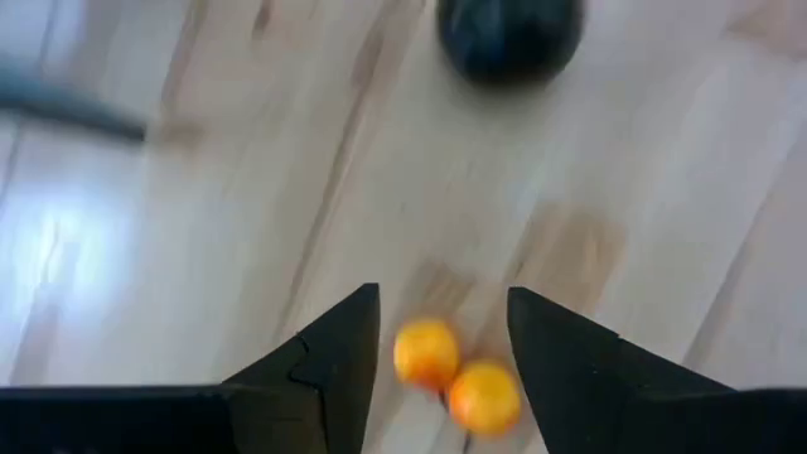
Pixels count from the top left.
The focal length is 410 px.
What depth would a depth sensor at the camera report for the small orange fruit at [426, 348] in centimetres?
About 17.9 centimetres.

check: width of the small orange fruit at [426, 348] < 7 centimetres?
Yes.

